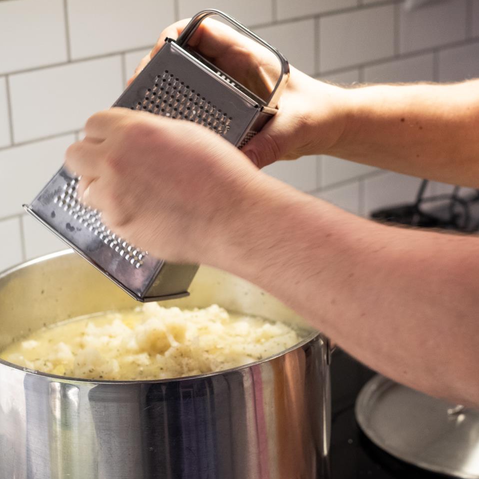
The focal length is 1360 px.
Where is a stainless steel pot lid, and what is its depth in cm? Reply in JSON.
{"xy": [433, 432], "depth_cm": 142.2}
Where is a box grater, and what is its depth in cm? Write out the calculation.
Location: (175, 100)
Opposite edges: (94, 264), (241, 24)
Span in the image = sqrt((241 - 94)**2 + (264 - 24)**2) = 281 px
True span ~ 22.0 cm
Depth = focal length * true span / span in the image = 1360 * 22.0 / 281 = 106.5 cm
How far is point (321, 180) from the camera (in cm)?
178.3
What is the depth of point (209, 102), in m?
1.065
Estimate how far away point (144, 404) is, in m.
0.994
